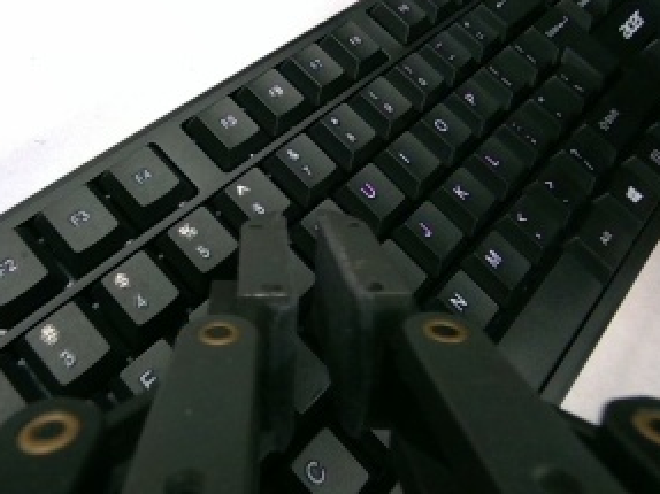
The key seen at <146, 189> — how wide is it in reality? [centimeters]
It measures about 1.6 centimeters.
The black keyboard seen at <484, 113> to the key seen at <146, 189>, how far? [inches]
Around 4.4 inches, point to point.
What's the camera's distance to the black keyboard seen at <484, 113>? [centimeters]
Looks like 16.2 centimeters.
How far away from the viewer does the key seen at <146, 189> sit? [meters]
Around 0.124 meters.
